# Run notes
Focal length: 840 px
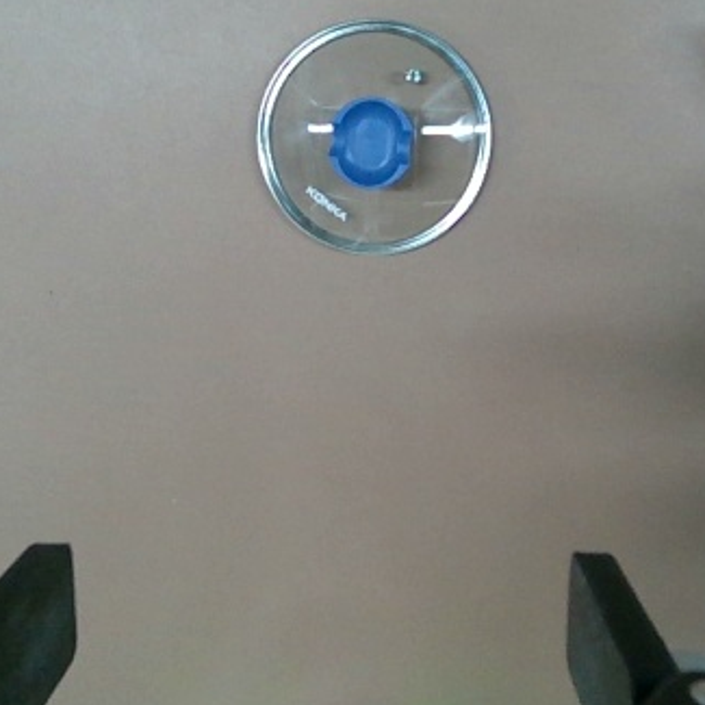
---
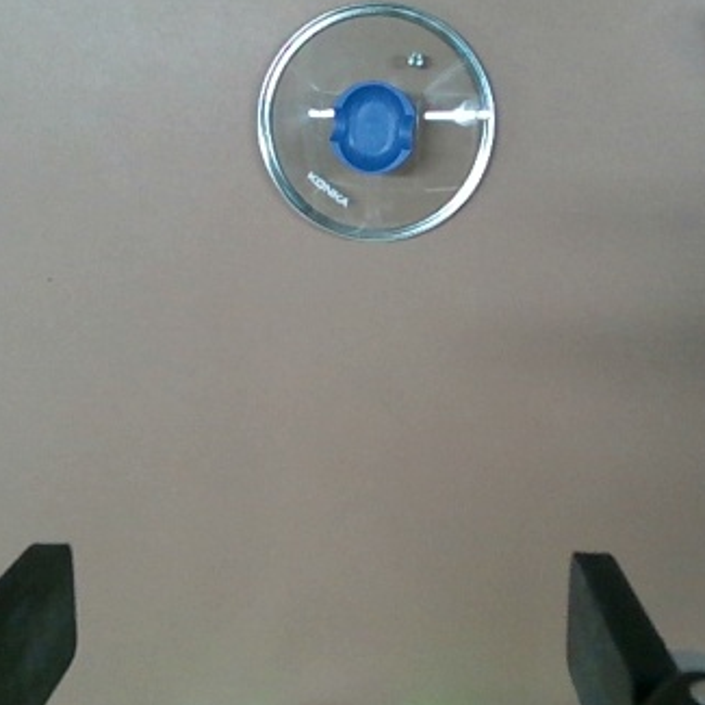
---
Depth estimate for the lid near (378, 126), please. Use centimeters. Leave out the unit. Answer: 56
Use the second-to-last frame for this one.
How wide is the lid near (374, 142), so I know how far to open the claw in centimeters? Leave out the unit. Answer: 17
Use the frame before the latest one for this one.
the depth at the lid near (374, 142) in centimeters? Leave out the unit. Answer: 56
